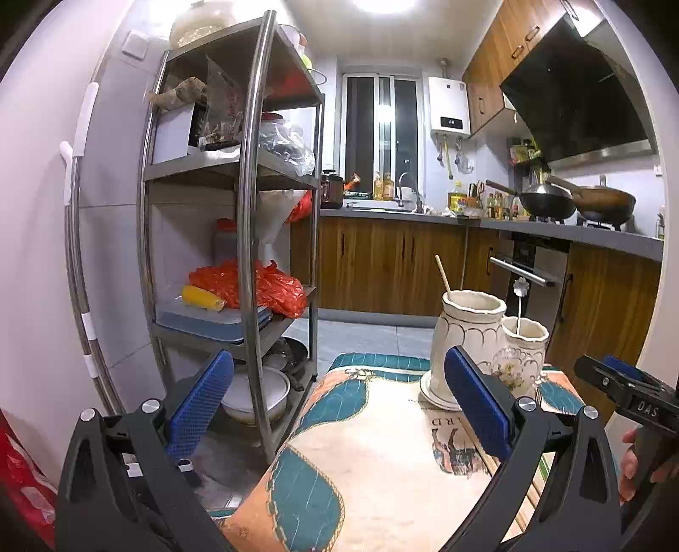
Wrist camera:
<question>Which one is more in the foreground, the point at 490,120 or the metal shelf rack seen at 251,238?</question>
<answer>the metal shelf rack seen at 251,238</answer>
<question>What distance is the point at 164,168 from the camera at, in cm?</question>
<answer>48.7cm</answer>
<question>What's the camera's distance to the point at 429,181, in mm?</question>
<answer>2060mm</answer>
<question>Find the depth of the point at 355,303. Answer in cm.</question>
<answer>182.2cm</answer>
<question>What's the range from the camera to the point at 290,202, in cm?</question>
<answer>105.0cm</answer>
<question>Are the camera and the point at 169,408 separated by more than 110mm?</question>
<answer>nope</answer>
